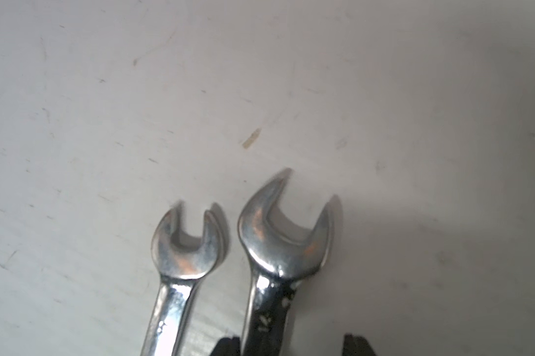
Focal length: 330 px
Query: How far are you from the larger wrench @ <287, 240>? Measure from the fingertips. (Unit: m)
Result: 0.030
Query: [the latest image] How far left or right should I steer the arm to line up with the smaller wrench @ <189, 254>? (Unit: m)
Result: left: 0.031
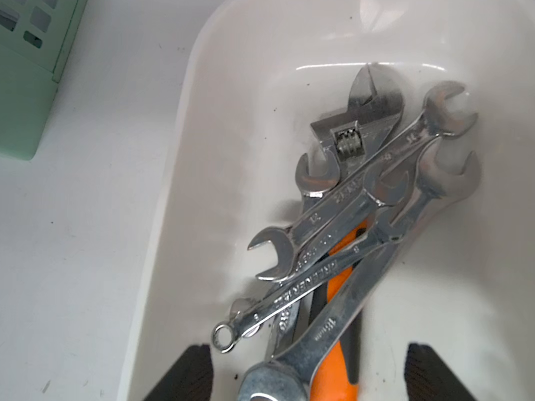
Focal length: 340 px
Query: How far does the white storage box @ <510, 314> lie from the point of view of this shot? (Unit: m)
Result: 0.163
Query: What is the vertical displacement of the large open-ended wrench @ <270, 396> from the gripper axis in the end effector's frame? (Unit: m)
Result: down: 0.077
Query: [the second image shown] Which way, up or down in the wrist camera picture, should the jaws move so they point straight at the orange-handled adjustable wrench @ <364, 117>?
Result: up
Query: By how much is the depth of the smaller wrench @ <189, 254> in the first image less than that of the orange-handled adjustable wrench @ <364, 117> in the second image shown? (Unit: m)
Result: 0.095
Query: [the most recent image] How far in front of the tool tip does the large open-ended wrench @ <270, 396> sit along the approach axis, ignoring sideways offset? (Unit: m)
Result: 0.038
